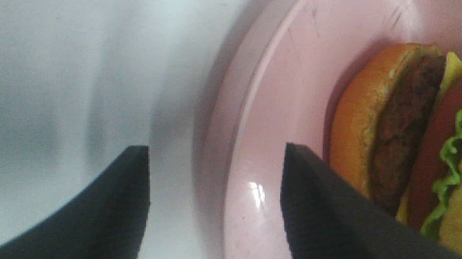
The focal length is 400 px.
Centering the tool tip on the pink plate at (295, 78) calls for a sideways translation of 0.040 m right.
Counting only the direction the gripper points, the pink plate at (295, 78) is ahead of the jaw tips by 0.074 m.
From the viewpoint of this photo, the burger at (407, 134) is 0.177 m away.
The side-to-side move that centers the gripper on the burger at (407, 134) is 0.085 m right.
